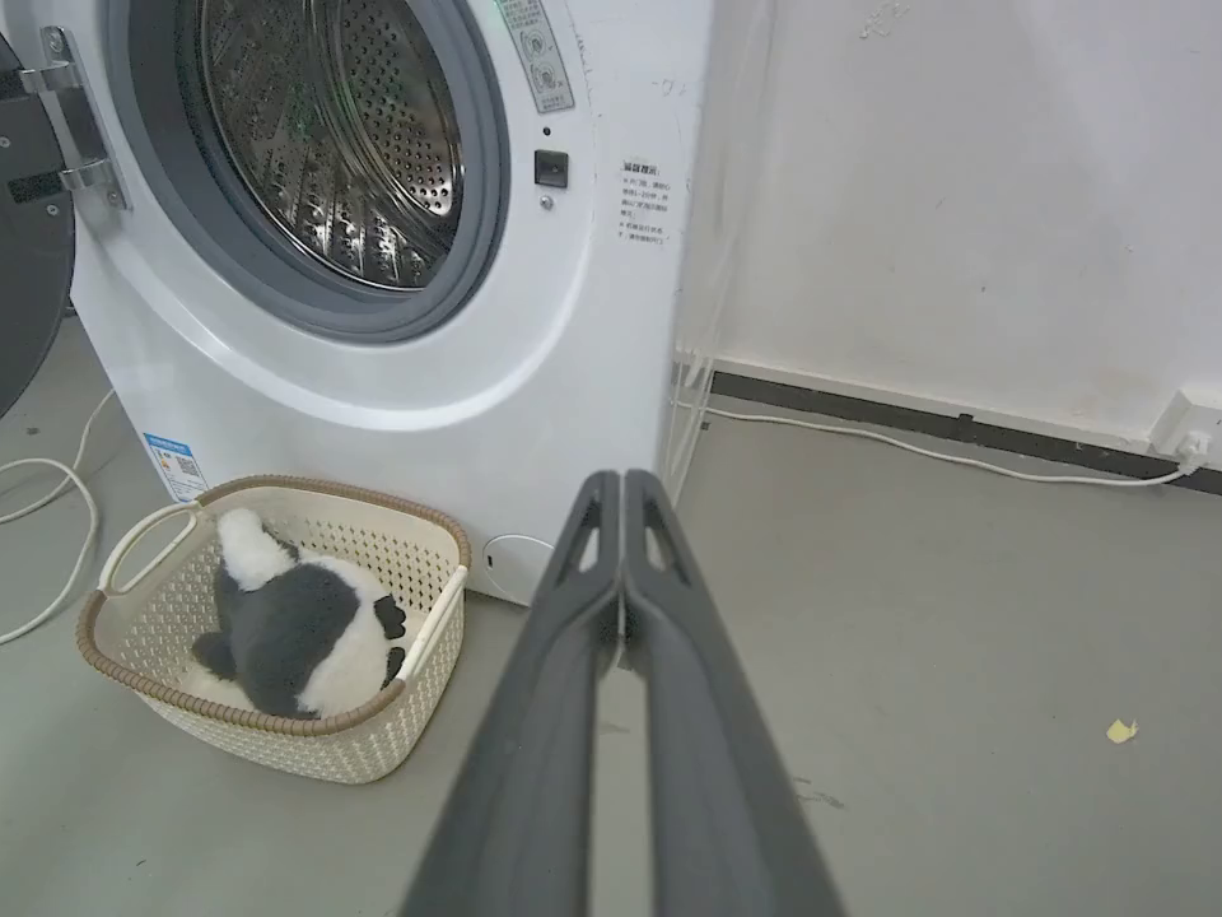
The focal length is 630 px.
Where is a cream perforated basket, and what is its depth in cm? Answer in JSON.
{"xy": [148, 613], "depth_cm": 57.0}
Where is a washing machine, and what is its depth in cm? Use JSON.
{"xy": [381, 208], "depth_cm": 54.2}
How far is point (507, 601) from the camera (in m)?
0.688
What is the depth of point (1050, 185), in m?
0.757
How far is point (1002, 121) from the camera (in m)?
0.735
